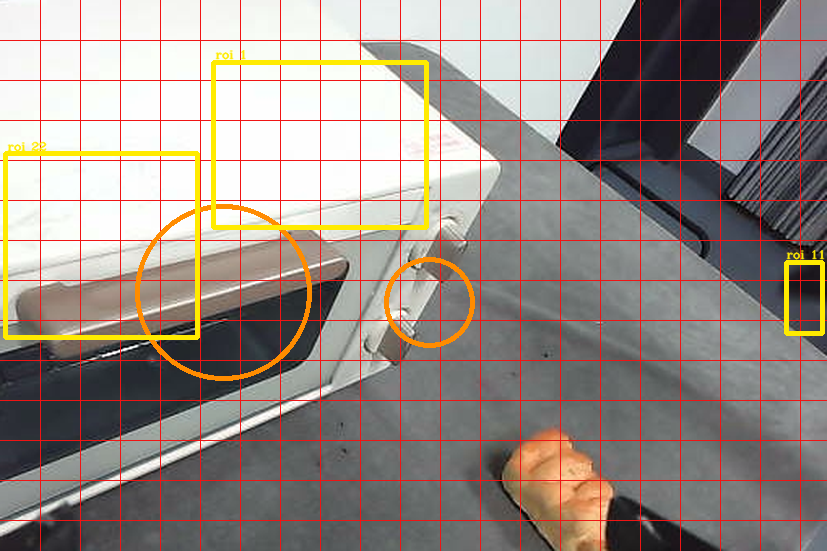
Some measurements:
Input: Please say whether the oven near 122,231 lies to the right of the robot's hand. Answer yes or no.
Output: no
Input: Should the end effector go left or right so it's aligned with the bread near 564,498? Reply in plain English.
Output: Right, I think.
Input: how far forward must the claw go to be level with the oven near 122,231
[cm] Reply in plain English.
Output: It's 16.1 cm.
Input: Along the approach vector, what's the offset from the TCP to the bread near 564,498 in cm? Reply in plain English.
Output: It's 32.2 cm.
